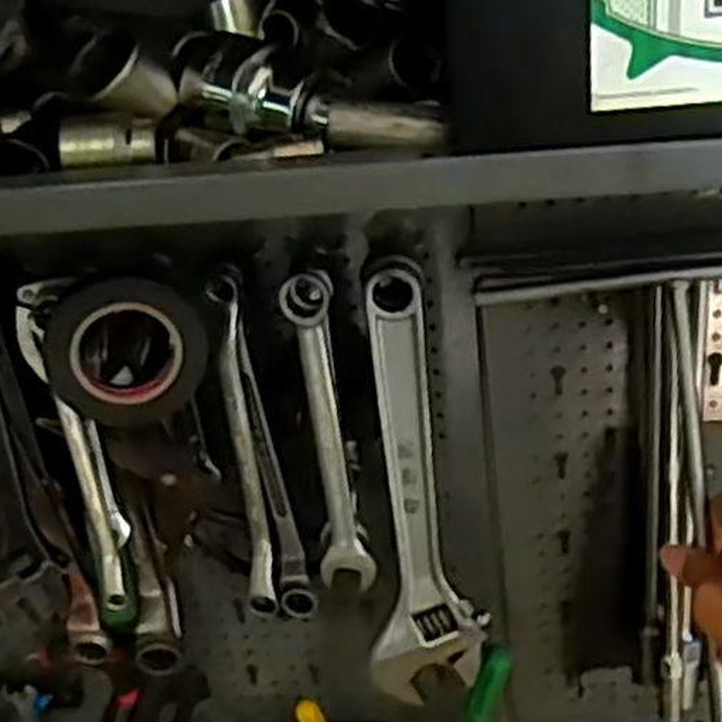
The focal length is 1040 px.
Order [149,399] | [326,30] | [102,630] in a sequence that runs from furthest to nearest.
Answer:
[102,630] > [149,399] > [326,30]

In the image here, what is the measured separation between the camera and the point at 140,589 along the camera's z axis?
2.231 ft

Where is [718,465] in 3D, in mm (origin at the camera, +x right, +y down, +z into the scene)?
(217, 63, 628)

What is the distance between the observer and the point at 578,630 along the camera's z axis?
70.1 cm

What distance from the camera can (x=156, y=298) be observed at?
521mm

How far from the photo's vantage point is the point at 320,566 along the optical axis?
62.2cm

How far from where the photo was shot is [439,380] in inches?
24.08

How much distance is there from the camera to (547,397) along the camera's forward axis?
61.6 centimetres

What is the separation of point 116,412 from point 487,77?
0.908 feet

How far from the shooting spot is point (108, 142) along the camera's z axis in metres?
0.411

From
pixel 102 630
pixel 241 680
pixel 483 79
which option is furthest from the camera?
pixel 241 680

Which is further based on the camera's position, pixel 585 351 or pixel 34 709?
pixel 34 709

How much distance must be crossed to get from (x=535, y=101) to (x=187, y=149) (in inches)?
5.77

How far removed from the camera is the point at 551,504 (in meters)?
0.654

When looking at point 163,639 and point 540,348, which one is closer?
point 540,348

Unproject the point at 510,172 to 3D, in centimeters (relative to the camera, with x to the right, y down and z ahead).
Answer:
(5.4, -6.8, 37.3)

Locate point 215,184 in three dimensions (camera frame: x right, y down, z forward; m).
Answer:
(-0.053, -0.064, 0.381)

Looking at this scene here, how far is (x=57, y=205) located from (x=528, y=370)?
0.313 metres

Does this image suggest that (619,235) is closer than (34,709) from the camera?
Yes

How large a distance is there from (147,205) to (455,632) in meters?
0.358

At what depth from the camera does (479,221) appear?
1.852 ft

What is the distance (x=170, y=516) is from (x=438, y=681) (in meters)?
0.244

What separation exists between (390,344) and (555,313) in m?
0.105
